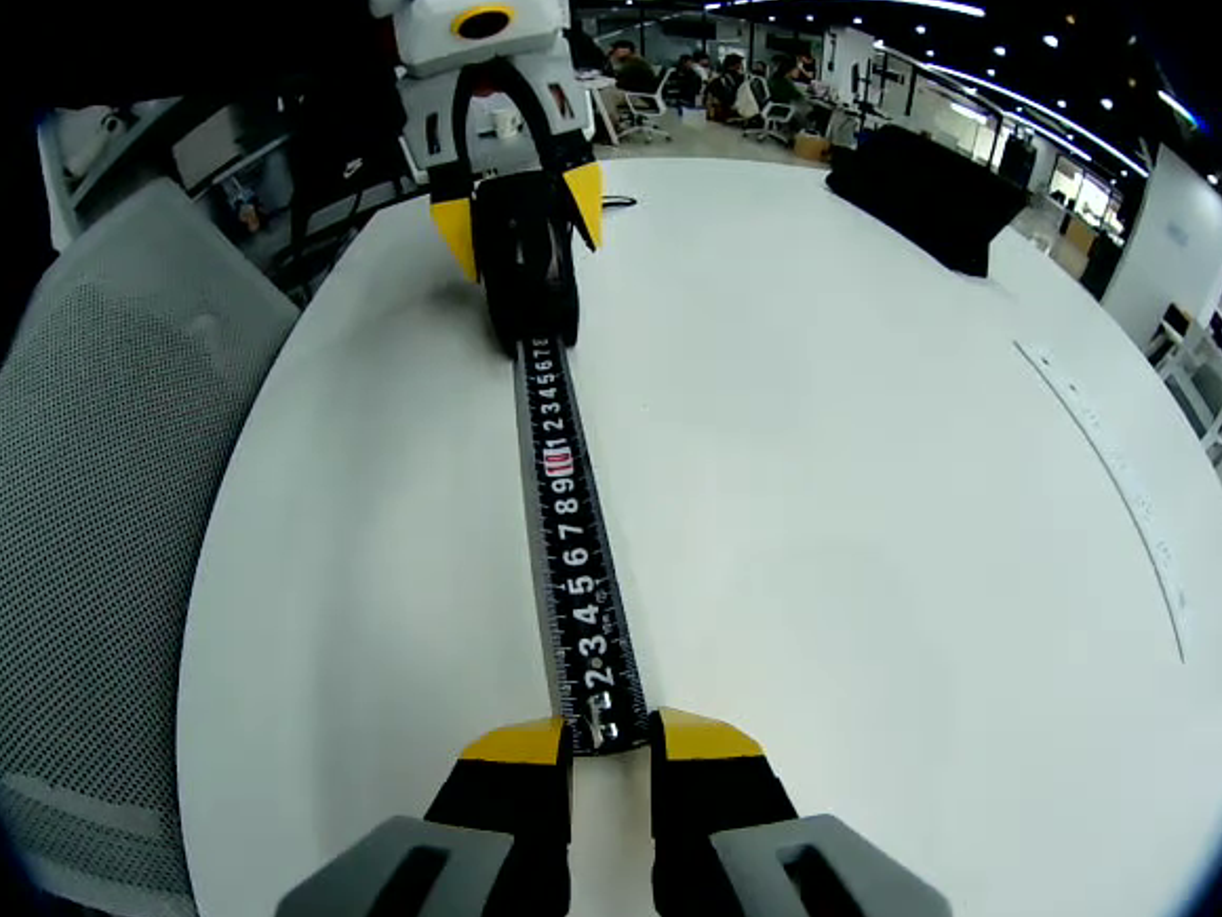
### The numbered blade: how wide? (Unit: m) Number only.
0.025

